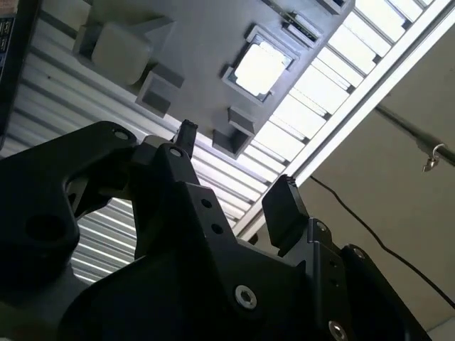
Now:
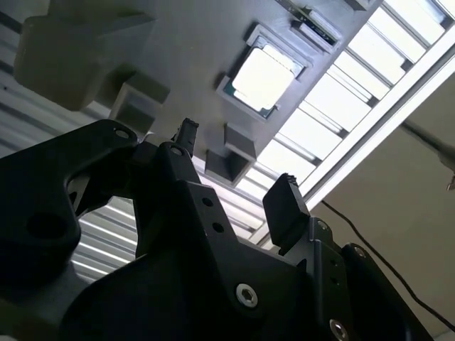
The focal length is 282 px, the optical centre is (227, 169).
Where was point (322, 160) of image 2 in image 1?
[310, 139]
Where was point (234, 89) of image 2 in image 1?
[236, 78]
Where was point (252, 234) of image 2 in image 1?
[251, 205]
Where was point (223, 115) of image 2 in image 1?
[227, 99]
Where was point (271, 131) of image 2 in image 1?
[267, 113]
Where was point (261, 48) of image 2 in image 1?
[258, 44]
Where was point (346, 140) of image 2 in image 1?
[329, 121]
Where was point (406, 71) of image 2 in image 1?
[376, 63]
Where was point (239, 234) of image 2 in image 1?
[240, 205]
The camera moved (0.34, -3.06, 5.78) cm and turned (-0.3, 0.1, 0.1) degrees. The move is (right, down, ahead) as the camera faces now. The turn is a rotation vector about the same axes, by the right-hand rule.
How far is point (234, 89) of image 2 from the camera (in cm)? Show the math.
Same point in image 1: (236, 78)
Lens distortion: small
Corrected for the turn = (236, 78) rotated by (0.3, -0.1, -0.1) degrees = (235, 76)
Parallax in y = 76 - 89 = -13 px
Pixels from centre = 76 - 169 = -93 px
Depth = (focal length · move down - pixels from centre · move ahead) / parallax = (282 · (-3.06) - (-93) · 5.78) / (-13) = (-862.92 - (-537.54)) / (-13) = -325.38 / (-13) = 25.0 cm
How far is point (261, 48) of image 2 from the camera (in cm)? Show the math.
Same point in image 1: (258, 44)
Lens distortion: small
Corrected for the turn = (258, 44) rotated by (0.3, -0.1, -0.1) degrees = (257, 42)
Parallax in y = 42 - 48 = -6 px, too small to triangulate
Estimated depth ≈ 22.7 cm
